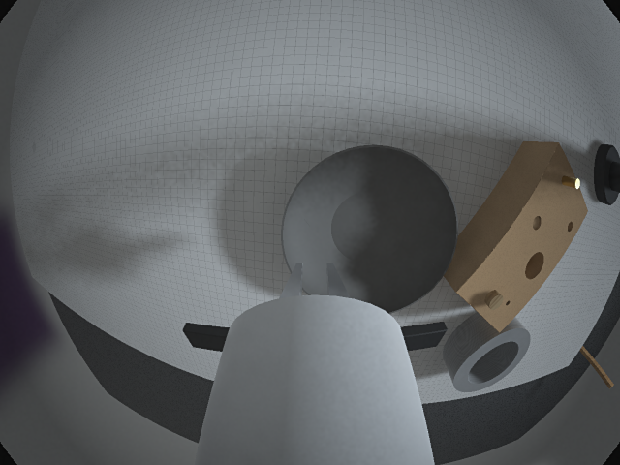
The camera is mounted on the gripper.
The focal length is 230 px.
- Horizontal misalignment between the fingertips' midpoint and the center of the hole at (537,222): 8 in
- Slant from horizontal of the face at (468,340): 90 degrees
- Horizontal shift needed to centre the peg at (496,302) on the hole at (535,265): 2 in
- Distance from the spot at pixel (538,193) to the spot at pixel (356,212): 7 in
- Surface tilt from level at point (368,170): 29 degrees
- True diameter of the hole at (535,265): 1 in
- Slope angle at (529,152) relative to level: 90 degrees
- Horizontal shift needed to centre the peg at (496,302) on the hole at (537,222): 3 in
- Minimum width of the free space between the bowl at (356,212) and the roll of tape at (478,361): 4 in
